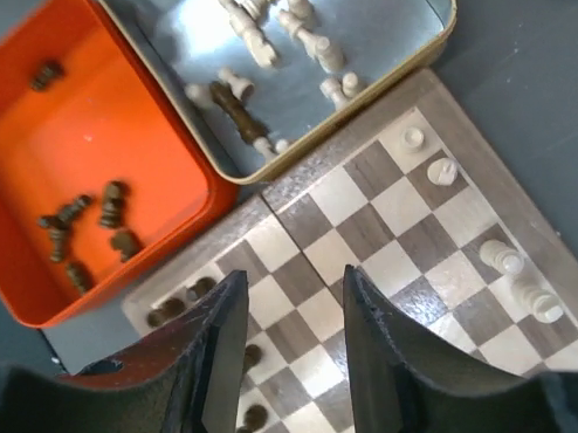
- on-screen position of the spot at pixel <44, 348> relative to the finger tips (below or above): below
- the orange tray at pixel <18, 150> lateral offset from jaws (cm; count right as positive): -24.2
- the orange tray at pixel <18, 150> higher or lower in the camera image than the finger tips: higher
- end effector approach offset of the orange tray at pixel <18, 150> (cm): 21.3
